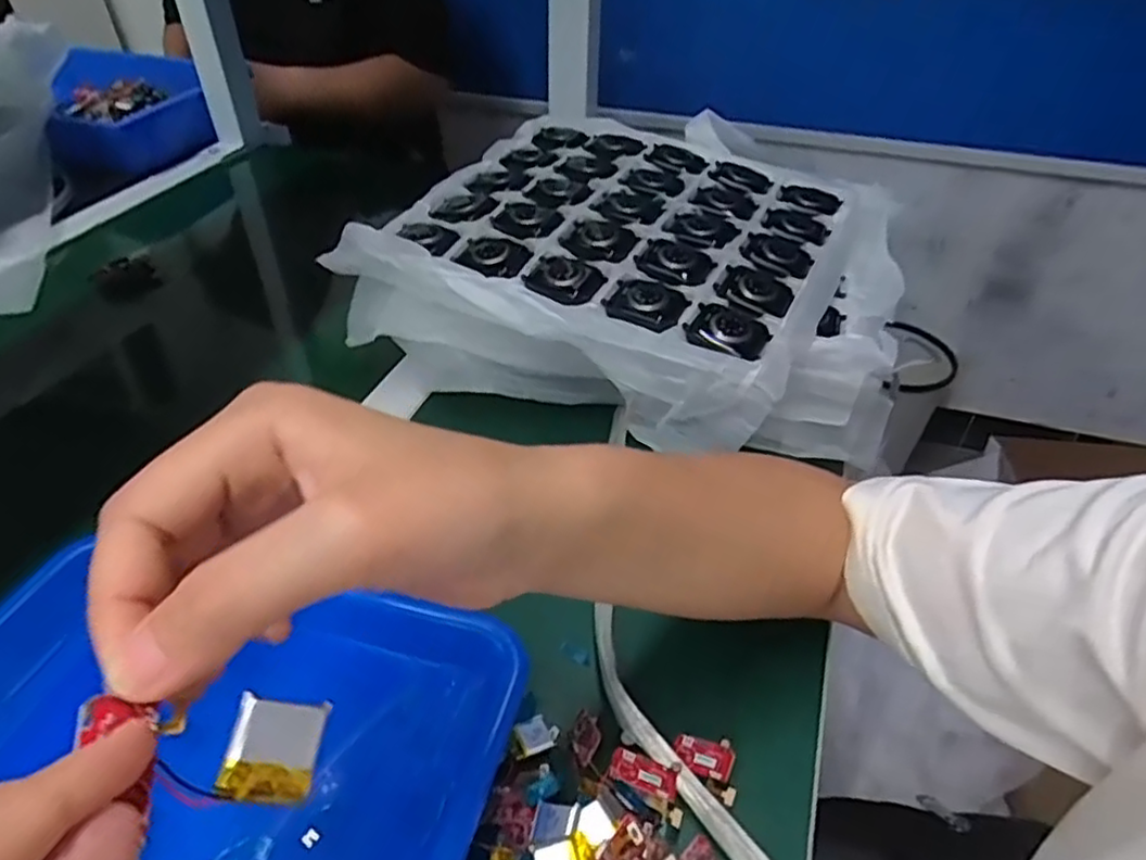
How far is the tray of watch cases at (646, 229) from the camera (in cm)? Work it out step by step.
Edge pixels: (403, 214), (782, 329)
True size ≈ 27.7 cm
Size in pixels = sqrt((782 - 403)^2 + (329 - 214)^2) = 396 px
Focal length ≈ 710 px
Depth = focal length * true size / size in pixels = 710 * 27.7 / 396 = 49.7 cm
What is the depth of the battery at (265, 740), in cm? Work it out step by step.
Edge pixels: (284, 701), (259, 803)
True size ≈ 2.3 cm
Size in pixels = sqrt((284 - 259)^2 + (803 - 701)^2) = 105 px
Depth = focal length * true size / size in pixels = 710 * 2.3 / 105 = 15.6 cm
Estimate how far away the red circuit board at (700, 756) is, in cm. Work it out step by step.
Edge pixels: (673, 744), (735, 763)
True size ≈ 2.9 cm
Size in pixels = sqrt((735 - 673)^2 + (763 - 744)^2) = 65 px
Depth = focal length * true size / size in pixels = 710 * 2.9 / 65 = 31.7 cm
